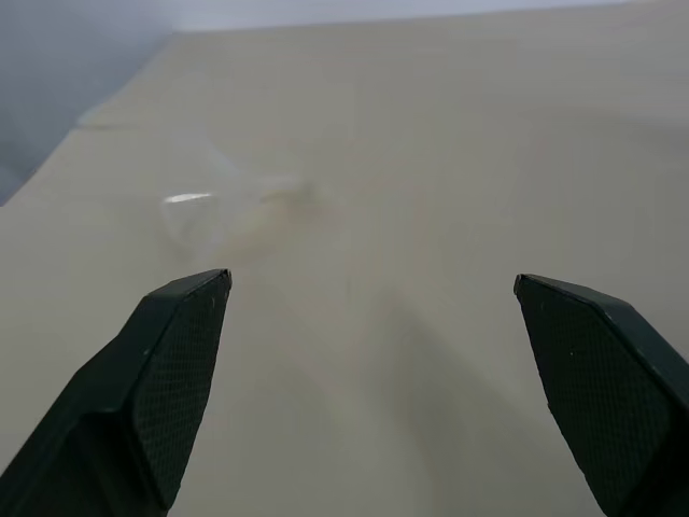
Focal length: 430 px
- camera depth of the surface at <200, 415>: 77 millimetres
- estimated depth of the surface at <562, 373>: 81 millimetres
- depth reading for the surface at <644, 444>: 61 millimetres
